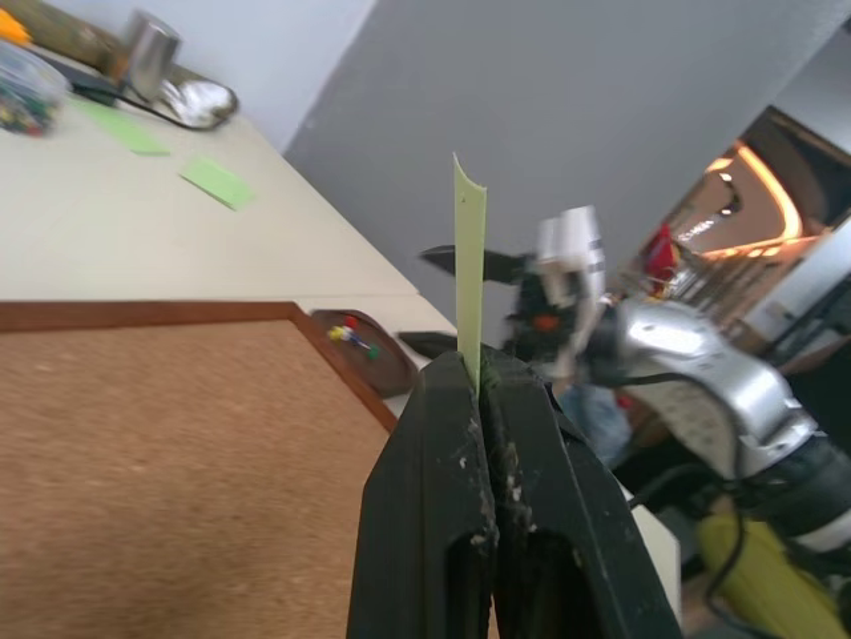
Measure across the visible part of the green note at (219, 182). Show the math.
Real size ≈ 6.9 cm
Edges: (189, 163), (248, 201)
Size in the image = √((248 − 189)² + (201 − 163)²) = 70 px
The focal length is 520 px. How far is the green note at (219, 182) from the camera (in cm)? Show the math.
Depth = focal length × real size ÷ size in the image = 520 × 6.9 ÷ 70 = 51.3 cm
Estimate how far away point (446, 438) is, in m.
0.07
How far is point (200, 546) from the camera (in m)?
0.20
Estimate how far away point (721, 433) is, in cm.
31.2
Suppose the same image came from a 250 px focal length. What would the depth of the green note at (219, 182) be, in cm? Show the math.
Depth = focal length × real size ÷ size in the image = 250 × 6.9 ÷ 70 = 24.6 cm
